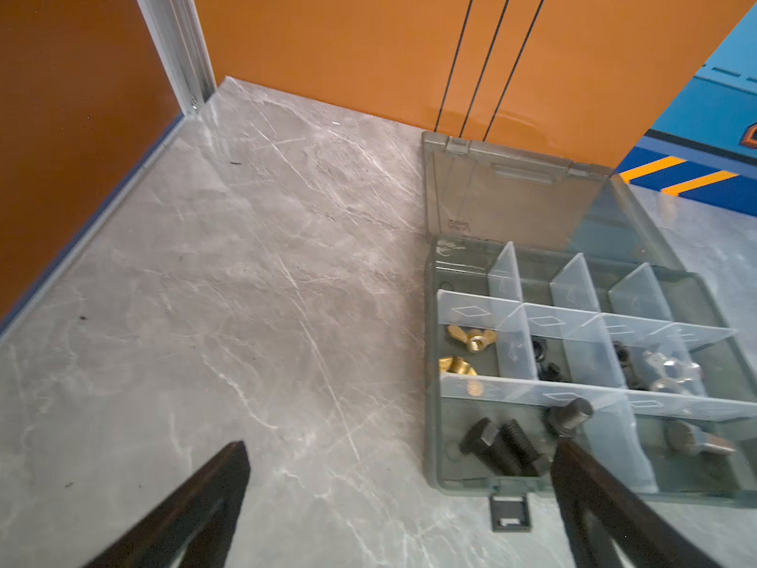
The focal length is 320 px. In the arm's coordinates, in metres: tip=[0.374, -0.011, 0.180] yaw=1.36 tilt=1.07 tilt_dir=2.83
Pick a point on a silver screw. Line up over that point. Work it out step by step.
Silver screw: at (700, 440)
Where the gripper would land: (357, 490)
Offset right in the image ~ 0.299 m
Offset up in the image ~ 0.034 m
Image right, in the arm's axes = (cos(yaw), sin(yaw)) = (cos(1.36), sin(1.36)) = (0.209, 0.978)
Image up, in the arm's axes = (-sin(yaw), cos(yaw)) = (-0.978, 0.209)
Move = offset right * image right + offset up * image up = 0.299 * (0.209, 0.978) + 0.034 * (-0.978, 0.209) = (0.029, 0.300) m
Goal = tip + move = (0.374, -0.011) + (0.029, 0.300) = (0.403, 0.289) m
Length of the move = sqrt(0.029**2 + 0.300**2) = 0.301 m
Lined up already (within 0.02 m)? 0.301 >= 0.02, so no
